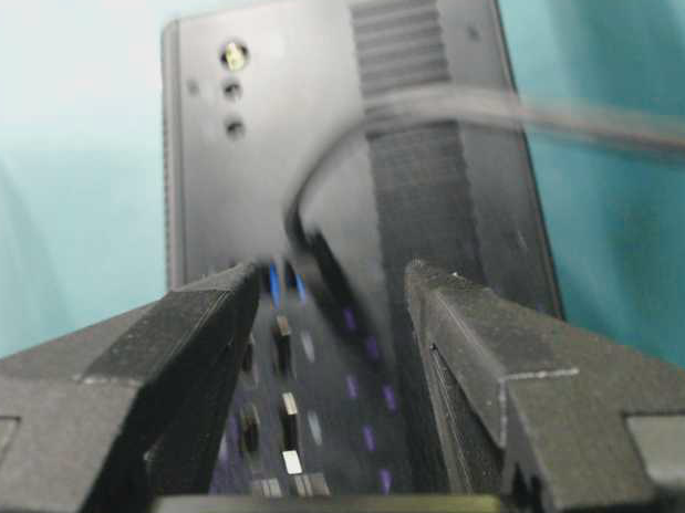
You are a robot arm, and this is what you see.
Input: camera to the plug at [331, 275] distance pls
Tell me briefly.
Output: 22.2 cm, roughly.
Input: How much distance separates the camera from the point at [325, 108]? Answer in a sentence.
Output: That's 24.3 cm.
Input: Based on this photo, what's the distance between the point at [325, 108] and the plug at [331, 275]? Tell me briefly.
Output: 6.0 cm or so.
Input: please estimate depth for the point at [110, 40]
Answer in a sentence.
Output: I'd estimate 43.5 cm.
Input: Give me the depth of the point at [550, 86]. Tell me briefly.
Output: About 39.2 cm.
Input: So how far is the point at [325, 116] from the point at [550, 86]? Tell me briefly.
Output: ~19.6 cm
